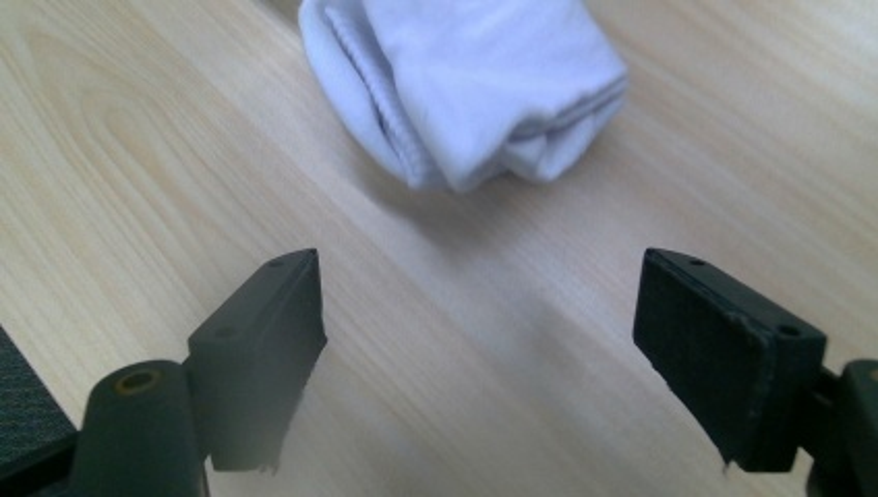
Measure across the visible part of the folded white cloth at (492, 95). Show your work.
True span ≈ 8.7 cm
Edges: (326, 95), (622, 95)
Span in the image = 622 − 326 = 296 px
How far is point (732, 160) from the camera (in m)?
0.154
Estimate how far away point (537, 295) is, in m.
0.146
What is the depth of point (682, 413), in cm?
13.6
